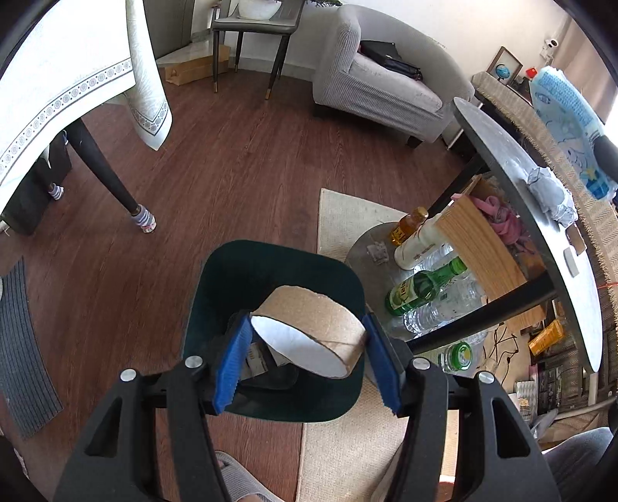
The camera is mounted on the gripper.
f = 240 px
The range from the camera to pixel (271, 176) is 0.773 meters.
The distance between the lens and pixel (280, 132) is 0.912 meters.
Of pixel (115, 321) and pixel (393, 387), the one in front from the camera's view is pixel (393, 387).
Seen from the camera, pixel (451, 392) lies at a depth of 0.061 meters.
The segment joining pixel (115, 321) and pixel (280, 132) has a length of 0.915 meters.
